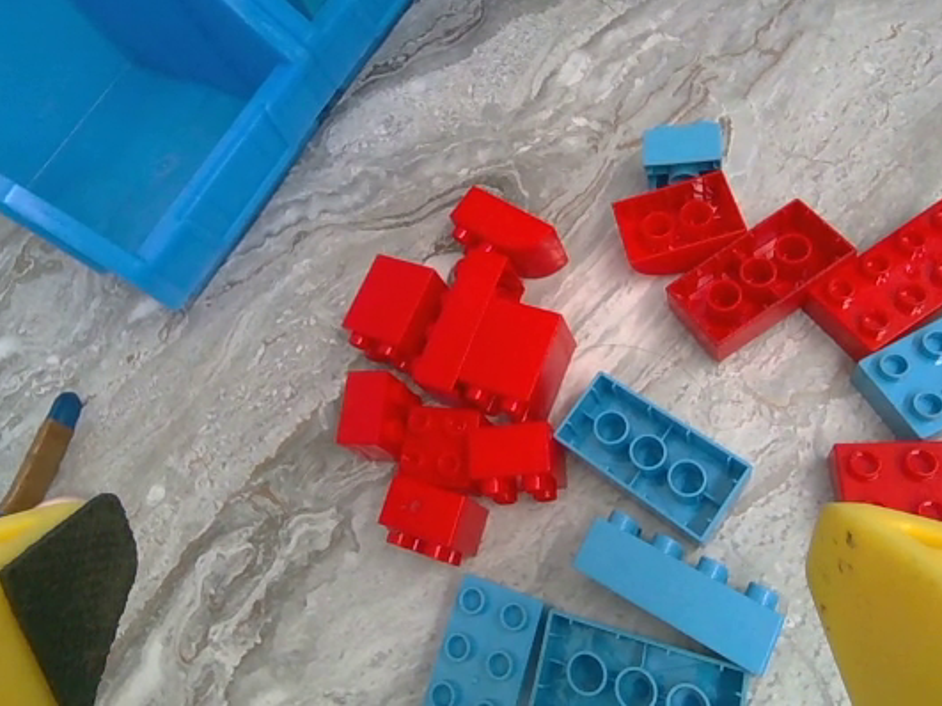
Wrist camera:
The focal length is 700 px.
If the wrist camera were remounted upside down, on which side of the gripper would the red lego at (930, 261) show up in its photos, left or right? Left
If a left-to-right scan line sweeps across the photo, does it pass the gripper before or after the red lego at (930, 261)? Before
